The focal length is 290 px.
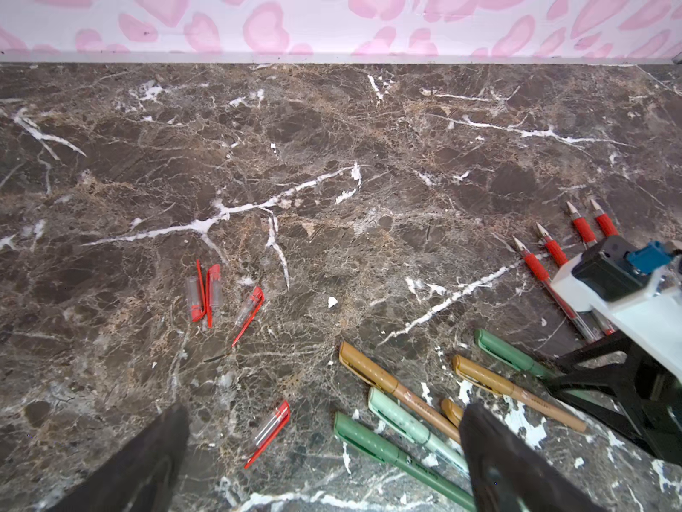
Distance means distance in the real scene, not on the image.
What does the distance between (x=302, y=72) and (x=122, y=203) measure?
252 mm

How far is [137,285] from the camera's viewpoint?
24.1 cm

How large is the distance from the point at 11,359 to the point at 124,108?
238mm

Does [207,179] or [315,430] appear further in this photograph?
[207,179]

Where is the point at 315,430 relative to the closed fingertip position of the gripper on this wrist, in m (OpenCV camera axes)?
(-0.017, 0.086, 0.143)

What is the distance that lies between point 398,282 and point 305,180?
0.14 m

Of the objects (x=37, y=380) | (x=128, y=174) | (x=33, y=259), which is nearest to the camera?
(x=37, y=380)

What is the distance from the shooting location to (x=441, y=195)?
1.130ft

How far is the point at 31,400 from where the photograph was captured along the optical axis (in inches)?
7.88

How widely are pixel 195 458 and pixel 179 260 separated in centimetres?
15.2

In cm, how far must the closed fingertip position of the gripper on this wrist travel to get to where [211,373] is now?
17.7

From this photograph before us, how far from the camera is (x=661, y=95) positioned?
50.8 centimetres

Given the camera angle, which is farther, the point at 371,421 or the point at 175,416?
the point at 371,421

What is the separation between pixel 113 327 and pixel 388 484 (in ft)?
0.85

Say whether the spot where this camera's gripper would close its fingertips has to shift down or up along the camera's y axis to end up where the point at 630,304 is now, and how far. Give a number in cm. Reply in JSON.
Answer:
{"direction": "up", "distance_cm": 2.1}

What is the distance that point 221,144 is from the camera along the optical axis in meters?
0.30

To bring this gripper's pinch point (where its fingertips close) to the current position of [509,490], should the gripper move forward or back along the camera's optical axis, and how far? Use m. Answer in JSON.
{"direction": "back", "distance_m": 0.018}

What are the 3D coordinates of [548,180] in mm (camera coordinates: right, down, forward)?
(270, -92, 389)

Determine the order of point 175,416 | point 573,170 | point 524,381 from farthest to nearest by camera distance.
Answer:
point 573,170, point 524,381, point 175,416

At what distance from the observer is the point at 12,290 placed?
0.22m

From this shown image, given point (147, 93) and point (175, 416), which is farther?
point (147, 93)

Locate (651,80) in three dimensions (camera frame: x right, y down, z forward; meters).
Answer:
(0.527, -0.280, 0.517)

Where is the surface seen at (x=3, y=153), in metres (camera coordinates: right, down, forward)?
(-0.317, -0.091, 0.250)

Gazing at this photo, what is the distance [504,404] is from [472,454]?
0.23 meters

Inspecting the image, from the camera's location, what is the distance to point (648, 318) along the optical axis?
193 mm

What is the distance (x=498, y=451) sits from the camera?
0.268 ft

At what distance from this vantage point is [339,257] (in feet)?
0.95
